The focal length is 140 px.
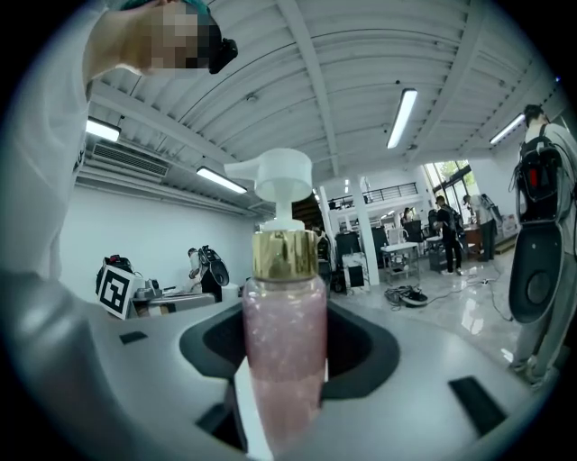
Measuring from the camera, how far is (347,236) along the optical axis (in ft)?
10.664

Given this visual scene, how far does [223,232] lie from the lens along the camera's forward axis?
3.736 m

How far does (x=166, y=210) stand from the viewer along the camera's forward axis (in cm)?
229.5

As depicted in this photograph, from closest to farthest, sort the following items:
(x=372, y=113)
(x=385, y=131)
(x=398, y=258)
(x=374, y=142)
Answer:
1. (x=372, y=113)
2. (x=385, y=131)
3. (x=374, y=142)
4. (x=398, y=258)

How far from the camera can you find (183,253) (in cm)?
255.6

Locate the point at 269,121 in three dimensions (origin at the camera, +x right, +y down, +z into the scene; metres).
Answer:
(-0.301, -1.536, 1.592)

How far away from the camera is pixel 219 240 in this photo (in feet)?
11.704

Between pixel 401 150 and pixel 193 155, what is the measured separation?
14.255 ft

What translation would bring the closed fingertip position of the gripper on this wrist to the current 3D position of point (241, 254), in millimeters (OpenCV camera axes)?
(-1608, 744, 4141)

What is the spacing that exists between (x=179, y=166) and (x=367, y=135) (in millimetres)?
3336

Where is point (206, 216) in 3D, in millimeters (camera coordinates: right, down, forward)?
(-2242, -364, 3289)

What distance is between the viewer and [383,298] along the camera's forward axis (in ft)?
6.532

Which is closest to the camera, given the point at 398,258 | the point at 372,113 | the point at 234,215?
the point at 372,113

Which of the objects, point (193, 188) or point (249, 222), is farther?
point (249, 222)

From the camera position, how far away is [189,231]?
9.144 feet

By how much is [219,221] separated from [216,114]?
2.910 m

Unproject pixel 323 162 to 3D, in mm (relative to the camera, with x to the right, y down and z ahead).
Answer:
(743, -1541, 2852)

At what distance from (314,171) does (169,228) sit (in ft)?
11.736

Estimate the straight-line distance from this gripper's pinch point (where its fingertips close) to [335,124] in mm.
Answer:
2513

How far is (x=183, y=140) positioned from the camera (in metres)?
1.314

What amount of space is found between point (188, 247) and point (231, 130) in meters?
2.621

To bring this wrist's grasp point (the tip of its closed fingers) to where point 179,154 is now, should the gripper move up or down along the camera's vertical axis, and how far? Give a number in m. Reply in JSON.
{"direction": "up", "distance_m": 1.305}

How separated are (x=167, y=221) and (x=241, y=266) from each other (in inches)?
99.62

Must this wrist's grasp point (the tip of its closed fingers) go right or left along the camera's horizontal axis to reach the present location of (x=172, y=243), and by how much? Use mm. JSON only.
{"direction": "left", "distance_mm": 2516}

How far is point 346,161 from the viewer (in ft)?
9.472

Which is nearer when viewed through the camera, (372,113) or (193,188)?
(372,113)

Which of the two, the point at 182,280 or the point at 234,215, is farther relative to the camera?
the point at 234,215
